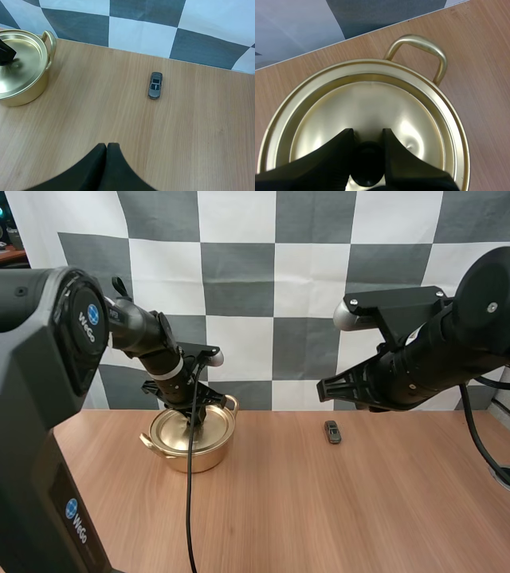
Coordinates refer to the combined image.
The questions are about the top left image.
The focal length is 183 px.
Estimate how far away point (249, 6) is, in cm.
32.1
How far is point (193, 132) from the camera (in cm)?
37.6
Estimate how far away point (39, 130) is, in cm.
36.6
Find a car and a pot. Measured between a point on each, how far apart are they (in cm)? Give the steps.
Car: pixel (155, 84), depth: about 39.9 cm
Pot: pixel (12, 89), depth: about 32.9 cm
Offset in the image plane: about 27.0 cm
Depth offset = 39.9 - 32.9 = 7.0 cm
Straight-line distance = sqrt(offset in the image plane^2 + depth offset^2) = sqrt(27.0^2 + 7.0^2) = 27.9 cm
